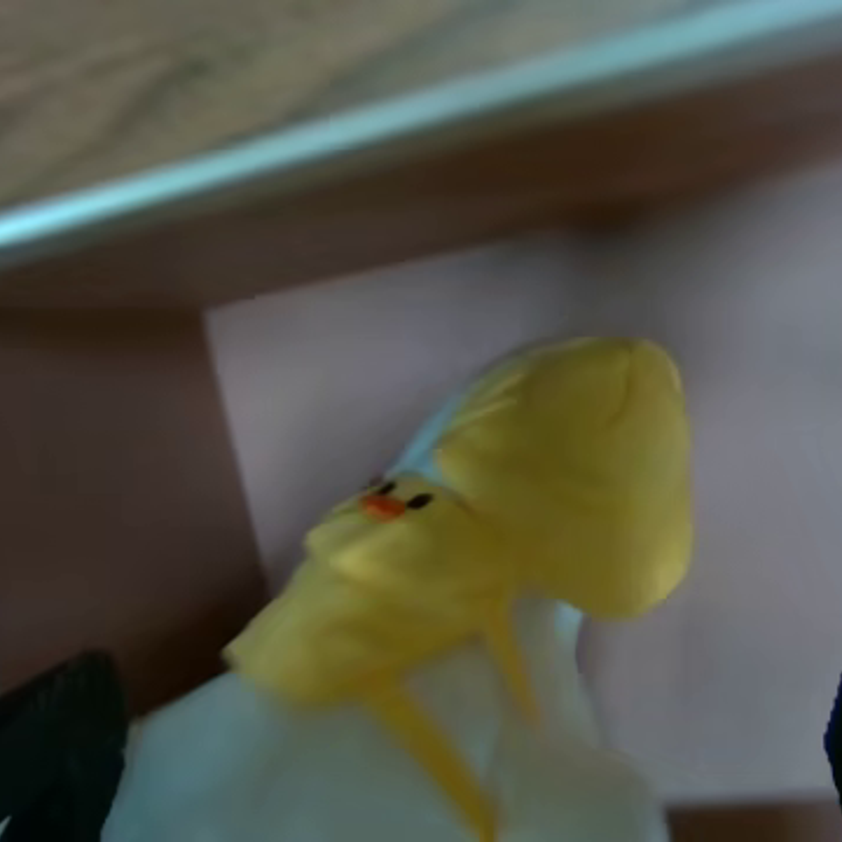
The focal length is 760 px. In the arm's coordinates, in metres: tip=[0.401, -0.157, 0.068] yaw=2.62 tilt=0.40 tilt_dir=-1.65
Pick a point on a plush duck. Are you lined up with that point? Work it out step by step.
Plush duck: at (394, 726)
Going straight down, the gripper lands at: (491, 653)
Offset right in the image ≈ -0.011 m
Offset up in the image ≈ -0.007 m
Image right, in the arm's axes = (cos(yaw), sin(yaw)) = (cos(2.62), sin(2.62)) = (-0.867, 0.498)
Image up, in the arm's axes = (-sin(yaw), cos(yaw)) = (-0.498, -0.867)
Move = offset right × image right + offset up × image up = -0.011 × (-0.867, 0.498) + (-0.007) × (-0.498, -0.867) = (0.013, 0.001) m
Goal = tip + move = (0.401, -0.157) + (0.013, 0.001) = (0.414, -0.156) m
Distance to move = √(0.013² + 0.001²) = 0.013 m
Lined up (within 0.02 m)? 0.013 < 0.02, so yes
